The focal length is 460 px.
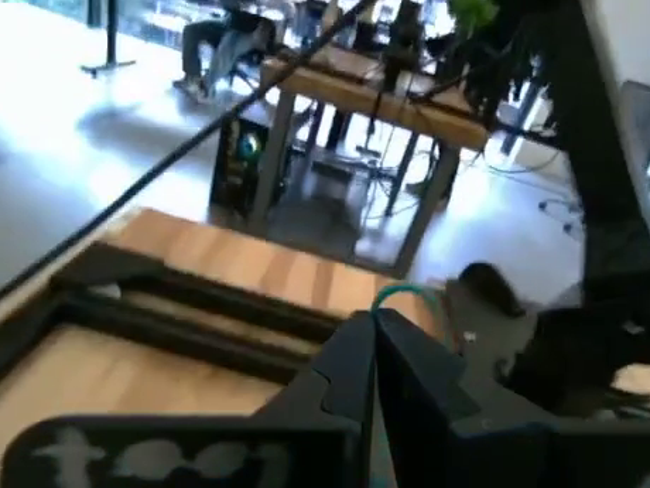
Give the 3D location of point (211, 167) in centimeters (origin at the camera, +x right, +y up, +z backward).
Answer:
(-65.8, 44.1, -268.0)

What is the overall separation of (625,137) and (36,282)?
397mm

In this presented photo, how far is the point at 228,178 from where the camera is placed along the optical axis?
7.419 feet

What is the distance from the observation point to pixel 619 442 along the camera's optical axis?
0.04 meters

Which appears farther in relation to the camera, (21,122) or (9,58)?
(9,58)

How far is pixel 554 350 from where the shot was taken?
12.41 inches

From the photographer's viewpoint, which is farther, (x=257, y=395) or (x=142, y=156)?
(x=142, y=156)

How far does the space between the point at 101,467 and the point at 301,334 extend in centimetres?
32.3

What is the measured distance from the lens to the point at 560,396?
0.31 m

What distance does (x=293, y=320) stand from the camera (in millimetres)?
352

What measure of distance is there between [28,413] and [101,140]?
280.2cm

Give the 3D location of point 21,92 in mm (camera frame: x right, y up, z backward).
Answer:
(-1986, 990, -3038)

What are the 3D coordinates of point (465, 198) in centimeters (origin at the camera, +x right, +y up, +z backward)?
(110.0, 35.1, -355.3)

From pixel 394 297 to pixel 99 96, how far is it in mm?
3553

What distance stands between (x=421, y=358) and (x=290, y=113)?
4.883 ft

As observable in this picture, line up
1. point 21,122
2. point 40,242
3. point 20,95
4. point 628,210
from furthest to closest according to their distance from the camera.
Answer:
point 20,95 → point 21,122 → point 40,242 → point 628,210

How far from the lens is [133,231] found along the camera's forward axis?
16.83 inches

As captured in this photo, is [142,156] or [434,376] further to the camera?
[142,156]

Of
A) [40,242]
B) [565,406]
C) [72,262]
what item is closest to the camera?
[565,406]

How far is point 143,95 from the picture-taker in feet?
12.00

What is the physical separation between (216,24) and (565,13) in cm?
369.0

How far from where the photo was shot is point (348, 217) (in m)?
2.40

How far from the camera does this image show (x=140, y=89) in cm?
374.1
